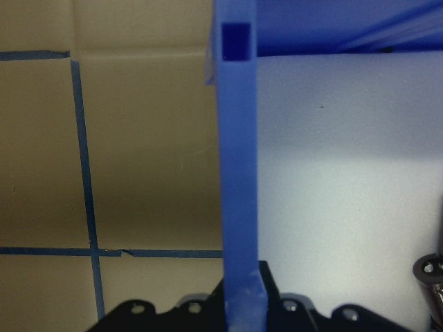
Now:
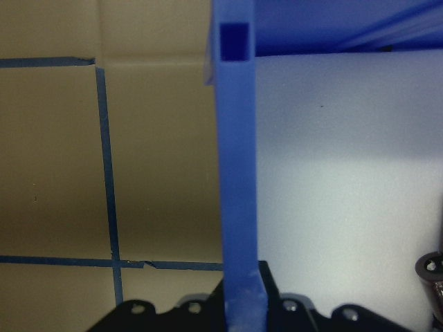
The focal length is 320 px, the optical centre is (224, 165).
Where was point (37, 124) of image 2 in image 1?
[14, 117]
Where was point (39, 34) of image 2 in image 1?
[14, 28]
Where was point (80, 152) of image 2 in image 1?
[57, 143]
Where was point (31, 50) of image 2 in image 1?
[7, 44]
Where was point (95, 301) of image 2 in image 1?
[74, 290]
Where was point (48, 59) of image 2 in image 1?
[24, 53]
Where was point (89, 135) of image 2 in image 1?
[65, 126]
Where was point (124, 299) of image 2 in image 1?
[103, 287]
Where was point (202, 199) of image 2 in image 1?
[177, 188]
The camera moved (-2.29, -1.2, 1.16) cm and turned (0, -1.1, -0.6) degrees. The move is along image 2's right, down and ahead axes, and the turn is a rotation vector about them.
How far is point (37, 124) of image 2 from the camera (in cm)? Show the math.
Same point in image 1: (14, 117)
Lens distortion: small
Corrected for the turn = (14, 117) rotated by (0, 1.1, 0.6) degrees = (23, 115)
Parallax in x = 23 − 37 = -14 px
Pixels from centre = 23 − 224 = -201 px
Depth = (focal length × move right − pixels from centre × move ahead) / parallax = (320 × (-2.29) − (-201) × 1.16) / (-14) = (-732.8 − (-233.16)) / (-14) = -499.64 / (-14) = 35.7 cm
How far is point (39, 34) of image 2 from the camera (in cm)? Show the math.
Same point in image 1: (14, 28)
Lens distortion: small
Corrected for the turn = (14, 28) rotated by (0, 1.1, 0.6) degrees = (24, 28)
Parallax in x = 24 − 39 = -15 px
Pixels from centre = 24 − 224 = -200 px
Depth = (focal length × move right − pixels from centre × move ahead) / parallax = (320 × (-2.29) − (-200) × 1.16) / (-15) = (-732.8 − (-232)) / (-15) = -500.8 / (-15) = 33.4 cm
